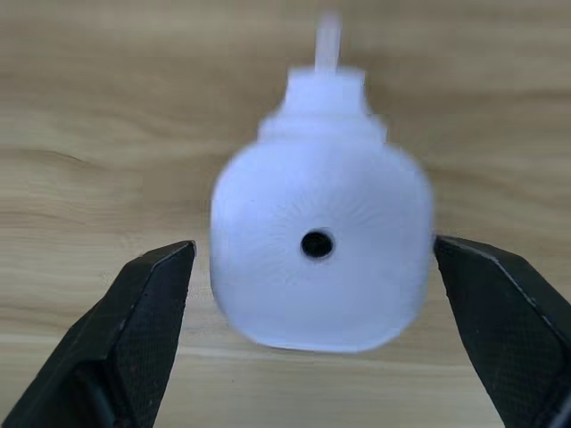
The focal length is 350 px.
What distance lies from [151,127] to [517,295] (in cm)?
11.6

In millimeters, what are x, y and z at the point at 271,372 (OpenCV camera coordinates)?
(-6, 60, 133)

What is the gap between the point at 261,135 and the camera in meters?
0.09

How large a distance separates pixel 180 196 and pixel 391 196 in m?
0.07

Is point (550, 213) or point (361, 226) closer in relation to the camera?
point (361, 226)

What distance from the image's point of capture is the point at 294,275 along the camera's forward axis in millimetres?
85

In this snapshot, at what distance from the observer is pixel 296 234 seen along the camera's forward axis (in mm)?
85

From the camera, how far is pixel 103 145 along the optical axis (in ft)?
0.40

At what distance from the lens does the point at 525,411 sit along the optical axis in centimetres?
6.4

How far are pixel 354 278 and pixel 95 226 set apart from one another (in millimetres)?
97

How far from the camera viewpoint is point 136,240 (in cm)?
12.7

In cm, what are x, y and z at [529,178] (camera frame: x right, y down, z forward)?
(8.5, -1.3, 12.1)

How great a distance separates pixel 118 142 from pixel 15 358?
0.318 feet

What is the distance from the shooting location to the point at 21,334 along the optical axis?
13.5cm

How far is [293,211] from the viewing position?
0.08 m

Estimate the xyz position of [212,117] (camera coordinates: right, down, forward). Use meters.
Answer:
(-0.025, -0.034, 0.119)

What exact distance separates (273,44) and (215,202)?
0.06 meters

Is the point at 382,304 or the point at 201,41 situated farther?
the point at 201,41

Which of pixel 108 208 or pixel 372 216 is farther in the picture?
pixel 108 208

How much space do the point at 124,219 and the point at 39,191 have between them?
33mm

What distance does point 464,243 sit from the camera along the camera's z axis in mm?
92
